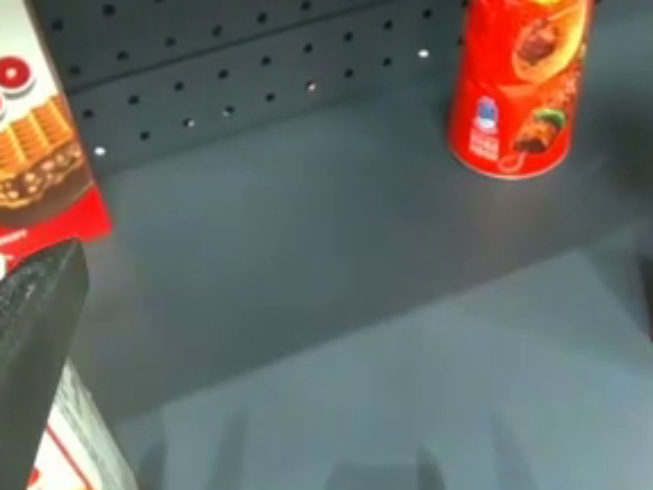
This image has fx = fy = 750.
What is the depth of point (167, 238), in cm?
38.6
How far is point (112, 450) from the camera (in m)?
0.264
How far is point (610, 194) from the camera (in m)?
0.397
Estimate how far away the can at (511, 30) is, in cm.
34.1
